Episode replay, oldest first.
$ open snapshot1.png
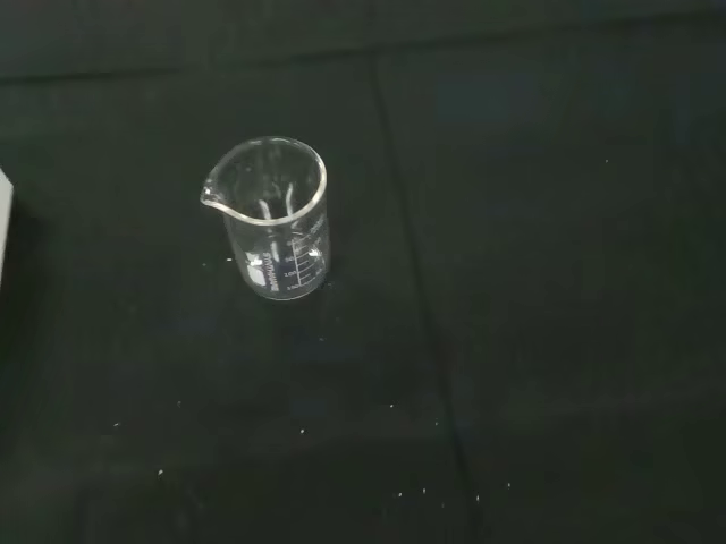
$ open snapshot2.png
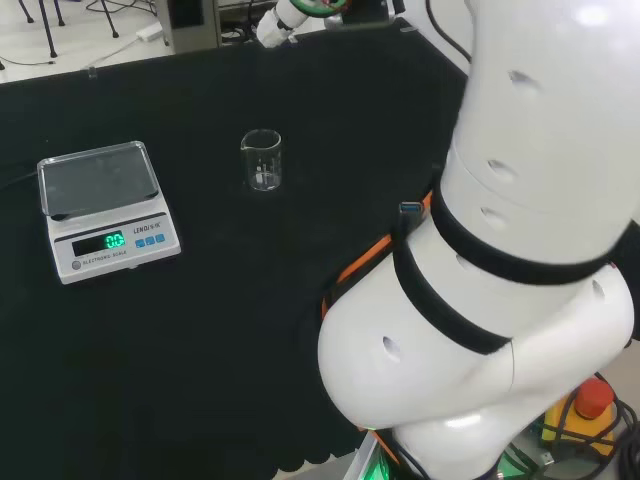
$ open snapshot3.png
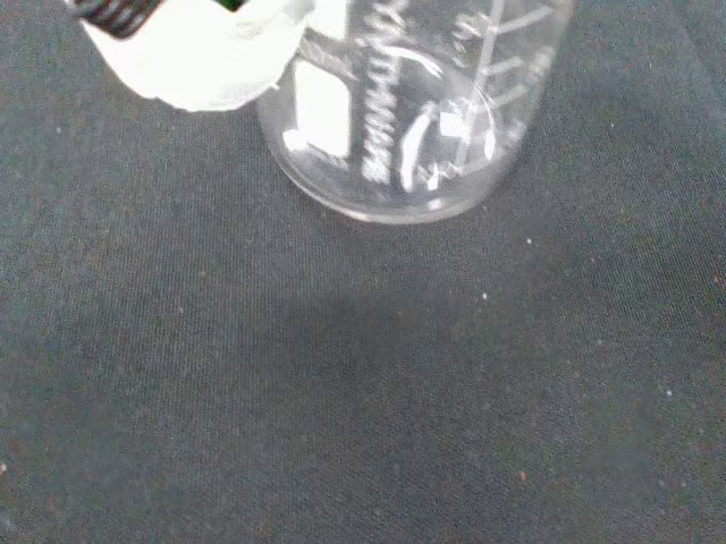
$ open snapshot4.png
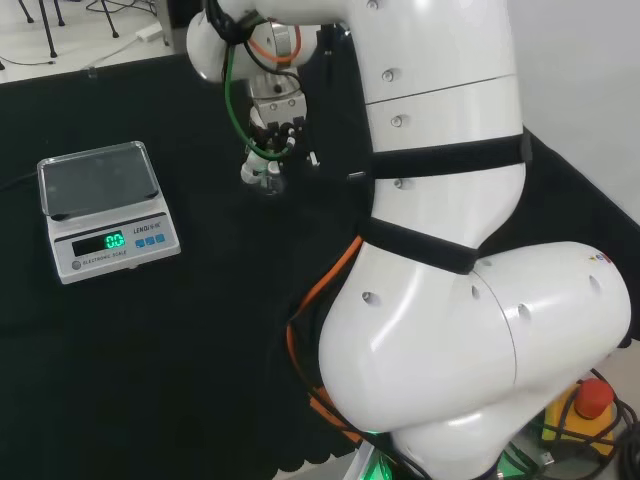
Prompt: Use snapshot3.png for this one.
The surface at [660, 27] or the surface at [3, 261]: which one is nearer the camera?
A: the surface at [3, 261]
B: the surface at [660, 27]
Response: A

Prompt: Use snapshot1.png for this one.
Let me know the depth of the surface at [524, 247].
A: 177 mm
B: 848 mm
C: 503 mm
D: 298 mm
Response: C

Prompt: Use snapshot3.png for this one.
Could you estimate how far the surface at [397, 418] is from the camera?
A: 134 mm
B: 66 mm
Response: A

